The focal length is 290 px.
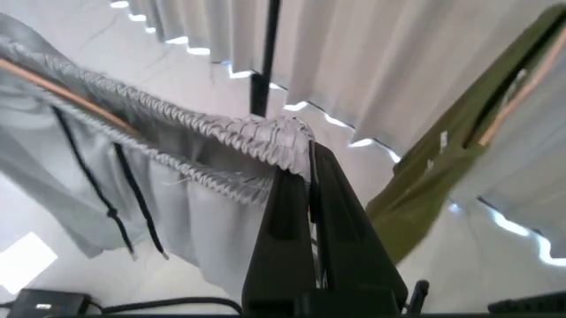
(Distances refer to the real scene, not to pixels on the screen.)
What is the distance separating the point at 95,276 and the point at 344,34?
1329mm

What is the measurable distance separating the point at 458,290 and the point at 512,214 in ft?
1.412

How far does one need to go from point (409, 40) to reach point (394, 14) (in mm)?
103

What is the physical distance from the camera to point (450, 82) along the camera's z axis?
40.02 inches

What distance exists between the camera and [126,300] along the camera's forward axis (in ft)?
3.176

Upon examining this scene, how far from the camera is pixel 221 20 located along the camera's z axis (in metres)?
1.473

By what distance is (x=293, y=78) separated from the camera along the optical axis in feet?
4.666

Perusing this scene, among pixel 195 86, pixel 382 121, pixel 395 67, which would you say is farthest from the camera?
pixel 195 86

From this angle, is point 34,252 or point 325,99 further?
point 325,99

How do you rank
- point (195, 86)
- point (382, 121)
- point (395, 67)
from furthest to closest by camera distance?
point (195, 86), point (382, 121), point (395, 67)

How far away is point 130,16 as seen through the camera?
1847mm

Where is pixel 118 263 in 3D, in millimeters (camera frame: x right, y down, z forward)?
(-593, 389, 1033)

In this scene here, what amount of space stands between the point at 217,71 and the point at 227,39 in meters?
0.199

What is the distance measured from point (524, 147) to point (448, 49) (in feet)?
1.470

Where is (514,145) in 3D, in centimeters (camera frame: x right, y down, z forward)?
(85.0, -4.5, 101.3)

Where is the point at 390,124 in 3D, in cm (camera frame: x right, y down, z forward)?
(51.2, -15.6, 131.2)

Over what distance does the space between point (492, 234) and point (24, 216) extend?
6.578 feet

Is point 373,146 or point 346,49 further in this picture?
point 373,146

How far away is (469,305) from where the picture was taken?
1.132 meters

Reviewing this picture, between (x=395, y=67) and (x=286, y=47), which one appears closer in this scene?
(x=395, y=67)

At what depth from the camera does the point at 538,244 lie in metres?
1.254

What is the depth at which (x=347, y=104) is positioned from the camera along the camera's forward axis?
1426 mm

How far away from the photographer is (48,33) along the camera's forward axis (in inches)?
66.19
